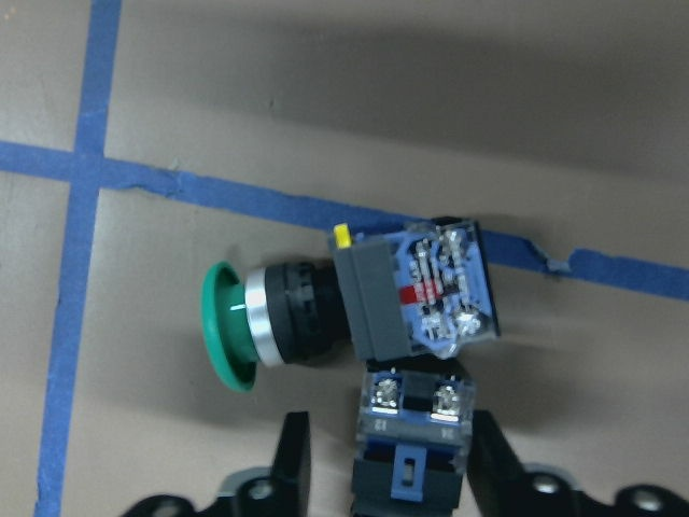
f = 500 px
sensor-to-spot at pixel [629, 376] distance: 16.1 centimetres
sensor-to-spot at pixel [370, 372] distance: 13.8 centimetres
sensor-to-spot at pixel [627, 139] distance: 15.4 centimetres
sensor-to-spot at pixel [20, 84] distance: 16.5 centimetres
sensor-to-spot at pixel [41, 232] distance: 17.0 centimetres
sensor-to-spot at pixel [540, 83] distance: 15.4 centimetres
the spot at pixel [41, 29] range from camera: 16.3 centimetres
